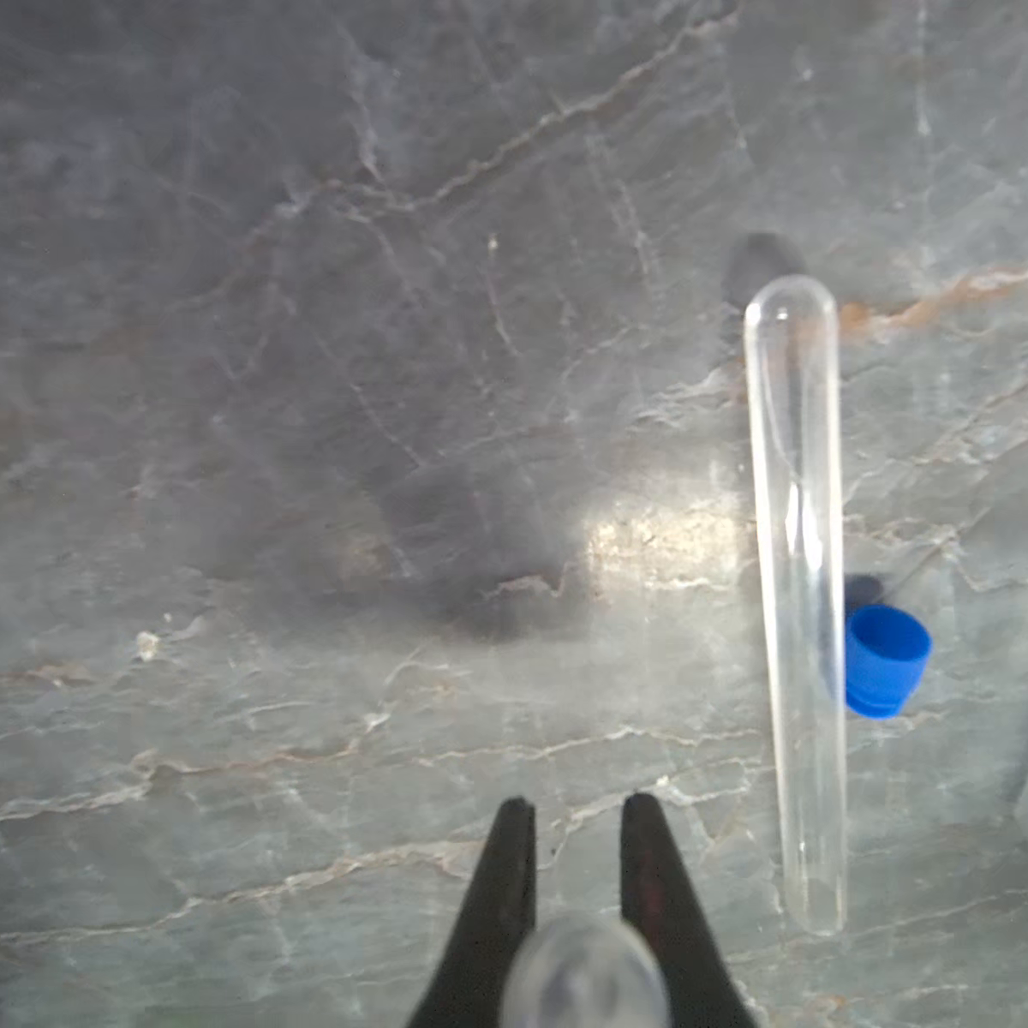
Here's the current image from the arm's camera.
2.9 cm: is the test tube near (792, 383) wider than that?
nope

